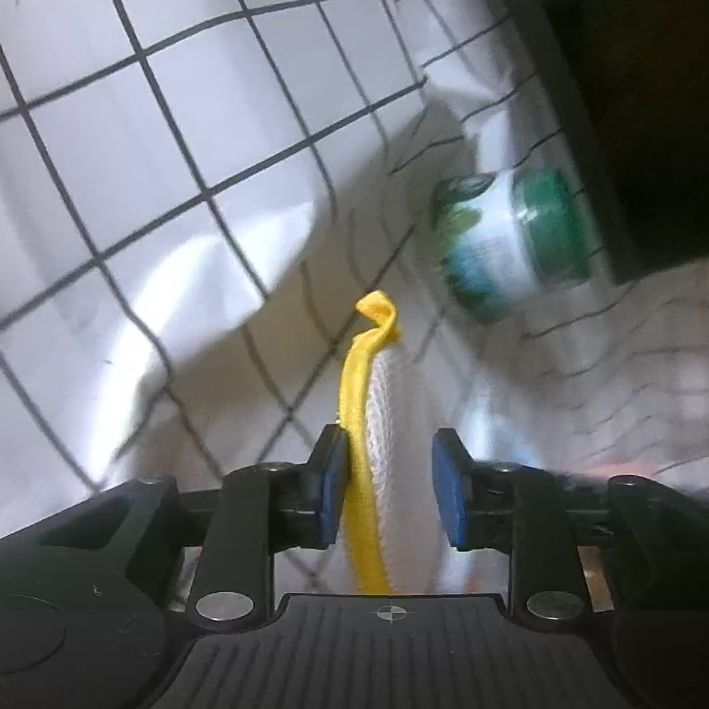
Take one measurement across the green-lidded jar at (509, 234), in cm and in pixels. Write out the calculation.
Physical span ~ 6.6 cm
Edges: (493, 173), (527, 299)
Span in the image = sqrt((527 - 493)**2 + (299 - 173)**2) = 131 px
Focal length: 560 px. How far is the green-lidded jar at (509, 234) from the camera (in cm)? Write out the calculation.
Distance = focal length * physical span / span in the image = 560 * 6.6 / 131 = 28.2 cm
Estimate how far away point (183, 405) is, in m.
0.145
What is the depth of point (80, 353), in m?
0.123
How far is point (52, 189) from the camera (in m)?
0.122
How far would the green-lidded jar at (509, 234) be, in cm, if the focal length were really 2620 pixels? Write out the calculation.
Distance = focal length * physical span / span in the image = 2620 * 6.6 / 131 = 132.0 cm
